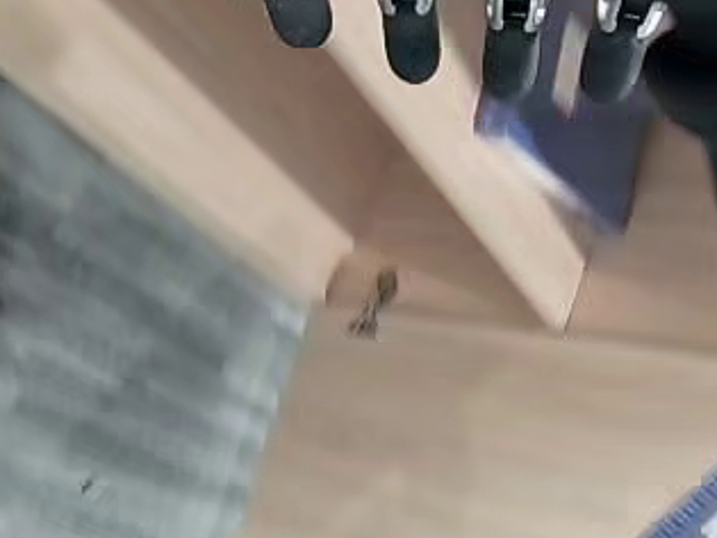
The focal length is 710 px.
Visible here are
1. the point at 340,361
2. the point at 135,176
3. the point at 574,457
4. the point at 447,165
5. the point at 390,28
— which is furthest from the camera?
the point at 340,361

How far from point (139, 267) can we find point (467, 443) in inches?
17.27

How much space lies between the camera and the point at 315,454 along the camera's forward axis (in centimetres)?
93.7

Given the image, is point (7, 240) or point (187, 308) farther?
point (187, 308)

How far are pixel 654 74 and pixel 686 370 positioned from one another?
2.261ft

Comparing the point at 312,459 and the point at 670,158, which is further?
the point at 312,459

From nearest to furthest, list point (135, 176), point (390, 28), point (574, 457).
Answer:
point (390, 28) < point (574, 457) < point (135, 176)

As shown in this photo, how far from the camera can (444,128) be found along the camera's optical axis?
1.896 feet

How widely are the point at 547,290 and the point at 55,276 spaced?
526 mm

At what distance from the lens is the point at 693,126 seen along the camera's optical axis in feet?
0.222

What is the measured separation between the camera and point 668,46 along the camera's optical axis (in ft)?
0.226

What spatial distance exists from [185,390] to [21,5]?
0.472m

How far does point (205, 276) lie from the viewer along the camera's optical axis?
95.8 cm

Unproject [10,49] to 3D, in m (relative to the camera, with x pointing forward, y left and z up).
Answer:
(0.714, 0.315, 0.203)

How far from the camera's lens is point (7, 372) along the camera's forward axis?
2.611ft

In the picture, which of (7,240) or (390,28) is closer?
(390,28)

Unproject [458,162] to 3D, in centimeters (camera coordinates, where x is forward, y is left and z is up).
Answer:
(59.8, -8.6, 9.1)

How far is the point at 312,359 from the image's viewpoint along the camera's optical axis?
1.001 metres

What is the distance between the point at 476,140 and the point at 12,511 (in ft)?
2.035

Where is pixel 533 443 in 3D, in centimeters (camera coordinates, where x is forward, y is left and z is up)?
(75.3, -19.1, -19.0)

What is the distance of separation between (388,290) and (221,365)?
0.242 meters

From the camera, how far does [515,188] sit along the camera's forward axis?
0.661 meters

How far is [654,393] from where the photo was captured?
2.267 feet
